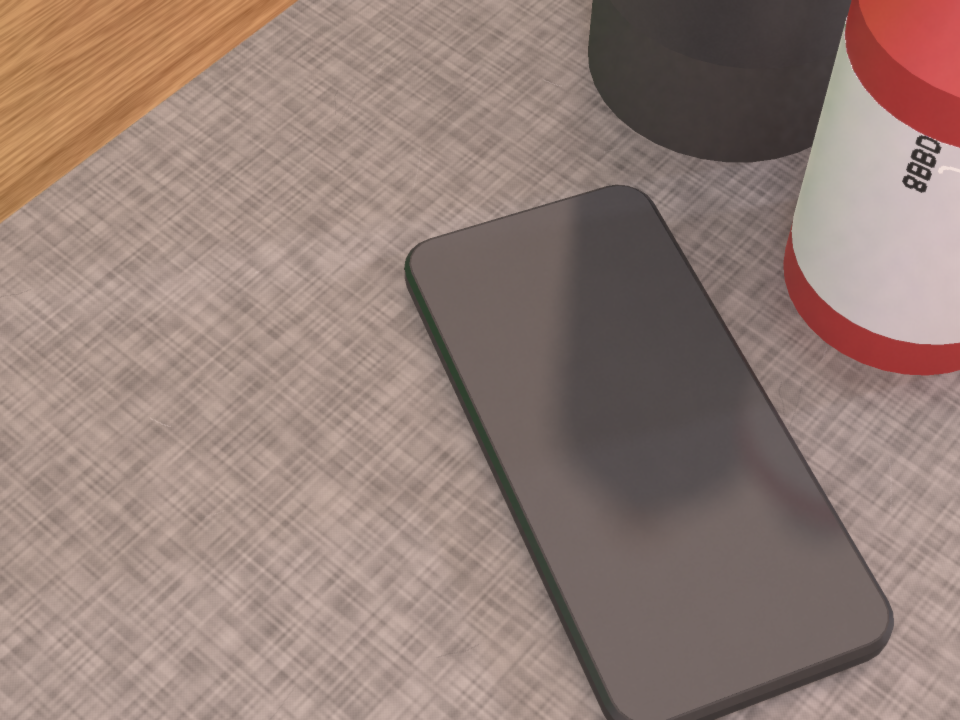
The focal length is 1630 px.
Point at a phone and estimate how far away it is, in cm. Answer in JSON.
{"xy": [643, 461], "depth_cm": 42.7}
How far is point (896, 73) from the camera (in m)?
0.377
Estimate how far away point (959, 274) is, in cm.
41.7
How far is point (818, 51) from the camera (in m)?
0.464
